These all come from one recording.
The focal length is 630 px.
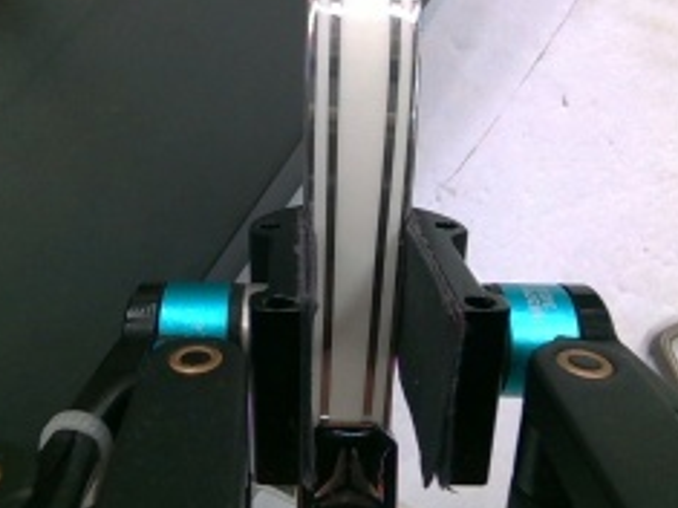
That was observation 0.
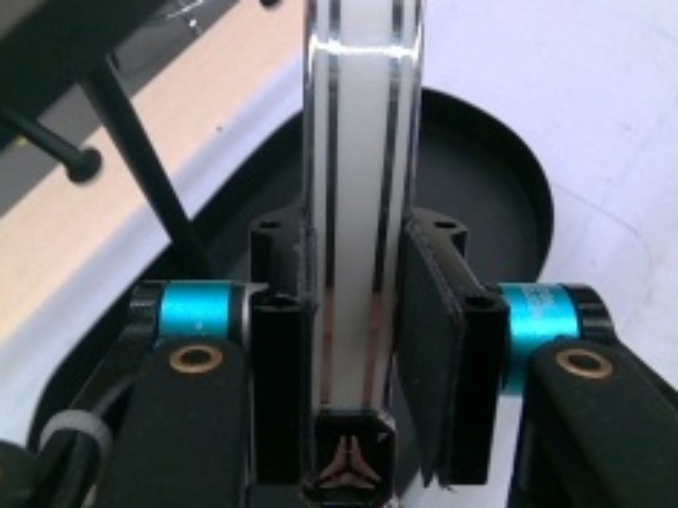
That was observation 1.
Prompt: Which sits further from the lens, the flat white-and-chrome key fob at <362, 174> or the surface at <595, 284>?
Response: surface at <595, 284>

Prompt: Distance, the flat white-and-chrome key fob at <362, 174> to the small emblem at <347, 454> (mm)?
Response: 47

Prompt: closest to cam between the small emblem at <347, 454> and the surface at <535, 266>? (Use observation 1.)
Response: small emblem at <347, 454>

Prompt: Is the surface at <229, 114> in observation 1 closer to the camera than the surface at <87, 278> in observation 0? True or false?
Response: False

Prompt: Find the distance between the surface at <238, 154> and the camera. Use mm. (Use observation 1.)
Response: 365

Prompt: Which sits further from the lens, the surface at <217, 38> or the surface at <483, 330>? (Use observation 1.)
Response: surface at <217, 38>

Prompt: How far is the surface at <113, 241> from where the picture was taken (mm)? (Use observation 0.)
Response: 184

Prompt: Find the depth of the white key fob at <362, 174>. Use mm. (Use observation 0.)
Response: 96

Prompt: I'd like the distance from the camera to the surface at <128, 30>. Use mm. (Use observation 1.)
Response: 172

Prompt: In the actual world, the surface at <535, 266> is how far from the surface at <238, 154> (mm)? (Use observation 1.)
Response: 176

